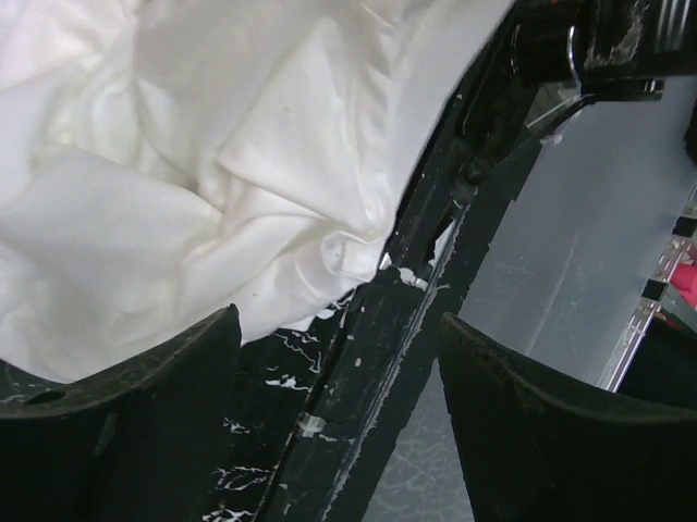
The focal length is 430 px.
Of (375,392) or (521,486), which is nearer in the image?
(521,486)

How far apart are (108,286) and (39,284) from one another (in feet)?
0.124

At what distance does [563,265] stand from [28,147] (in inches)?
20.83

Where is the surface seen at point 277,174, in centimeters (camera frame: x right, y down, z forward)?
(-2.7, -3.8, 18.2)

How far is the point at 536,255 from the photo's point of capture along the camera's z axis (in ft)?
1.575

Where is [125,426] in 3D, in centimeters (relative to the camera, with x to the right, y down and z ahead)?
(-3.4, 2.6, 6.8)

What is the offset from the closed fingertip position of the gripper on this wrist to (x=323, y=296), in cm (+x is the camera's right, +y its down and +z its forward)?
(-0.7, -0.2, 6.9)

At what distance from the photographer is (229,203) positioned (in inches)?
7.61

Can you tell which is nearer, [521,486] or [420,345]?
[521,486]

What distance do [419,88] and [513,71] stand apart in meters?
0.242

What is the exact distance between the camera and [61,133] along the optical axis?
0.189 m

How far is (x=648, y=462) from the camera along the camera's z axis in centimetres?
4.8

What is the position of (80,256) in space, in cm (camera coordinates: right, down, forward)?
(-11.7, -0.4, 19.1)

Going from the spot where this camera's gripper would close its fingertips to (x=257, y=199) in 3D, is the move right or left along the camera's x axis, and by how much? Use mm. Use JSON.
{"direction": "left", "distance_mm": 35}

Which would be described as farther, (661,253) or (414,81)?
(661,253)

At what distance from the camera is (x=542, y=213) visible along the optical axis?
46.4cm

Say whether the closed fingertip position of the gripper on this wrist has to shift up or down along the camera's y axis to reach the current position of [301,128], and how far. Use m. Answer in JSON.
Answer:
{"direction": "up", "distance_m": 0.074}

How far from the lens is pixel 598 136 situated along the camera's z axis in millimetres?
480

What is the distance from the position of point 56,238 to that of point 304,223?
0.107 m

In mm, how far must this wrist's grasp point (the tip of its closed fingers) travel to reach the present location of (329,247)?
61

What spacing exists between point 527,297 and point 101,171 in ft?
1.486

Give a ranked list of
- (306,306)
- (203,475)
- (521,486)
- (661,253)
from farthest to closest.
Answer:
(661,253) → (306,306) → (203,475) → (521,486)

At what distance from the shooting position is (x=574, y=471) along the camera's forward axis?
0.190 ft

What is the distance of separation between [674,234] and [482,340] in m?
0.726

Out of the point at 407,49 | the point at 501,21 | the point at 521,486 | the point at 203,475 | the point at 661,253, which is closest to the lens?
the point at 521,486

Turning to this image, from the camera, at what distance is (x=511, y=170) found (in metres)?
0.417

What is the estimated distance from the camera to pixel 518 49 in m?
0.359
